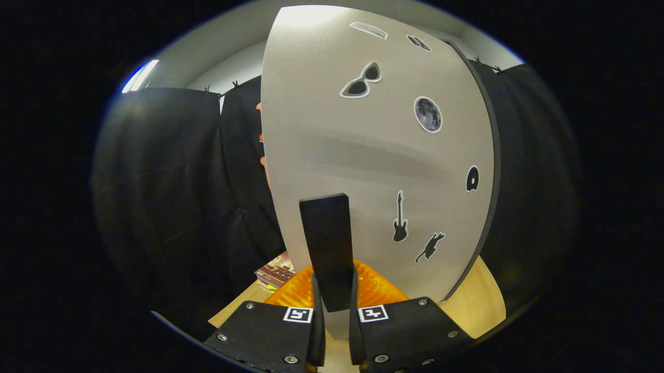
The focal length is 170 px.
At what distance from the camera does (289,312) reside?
0.222 feet

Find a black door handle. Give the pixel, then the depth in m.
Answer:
[327,248], 0.123 m

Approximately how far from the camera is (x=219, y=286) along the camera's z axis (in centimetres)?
70.4

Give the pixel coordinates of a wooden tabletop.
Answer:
(482, 300)

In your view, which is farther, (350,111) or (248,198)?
(248,198)

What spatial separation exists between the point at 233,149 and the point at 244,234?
0.588 m

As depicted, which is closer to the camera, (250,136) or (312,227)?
(312,227)

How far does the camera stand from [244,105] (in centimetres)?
75.3

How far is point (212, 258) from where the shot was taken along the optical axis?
0.728 m

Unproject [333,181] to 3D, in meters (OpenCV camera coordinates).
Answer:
(-0.003, -0.012, 0.143)

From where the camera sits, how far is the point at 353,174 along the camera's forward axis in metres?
0.145

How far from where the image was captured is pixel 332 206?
0.119 meters

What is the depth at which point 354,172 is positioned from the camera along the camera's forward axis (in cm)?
14.4

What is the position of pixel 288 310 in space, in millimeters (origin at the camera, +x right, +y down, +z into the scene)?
(-27, 75, 70)

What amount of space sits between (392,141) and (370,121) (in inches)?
1.14

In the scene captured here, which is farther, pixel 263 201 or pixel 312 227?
pixel 263 201

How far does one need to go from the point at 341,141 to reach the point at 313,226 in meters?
0.082

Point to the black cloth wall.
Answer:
(165,181)

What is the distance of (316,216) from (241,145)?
3.076ft

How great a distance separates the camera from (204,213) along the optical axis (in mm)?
728
